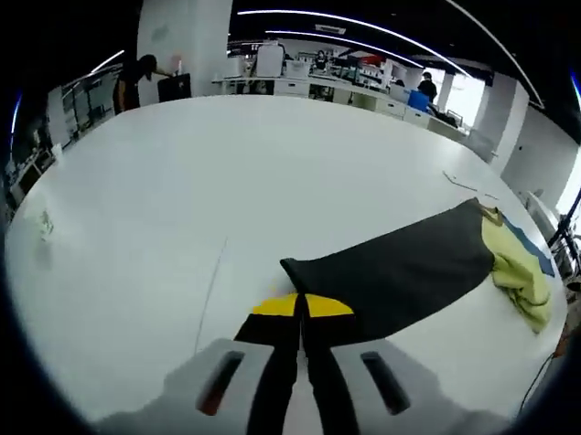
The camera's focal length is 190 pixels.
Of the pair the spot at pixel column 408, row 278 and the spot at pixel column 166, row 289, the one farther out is the spot at pixel column 408, row 278.
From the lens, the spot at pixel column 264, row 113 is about 51.8 cm away.
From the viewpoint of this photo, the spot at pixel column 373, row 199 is 25.4 cm away.
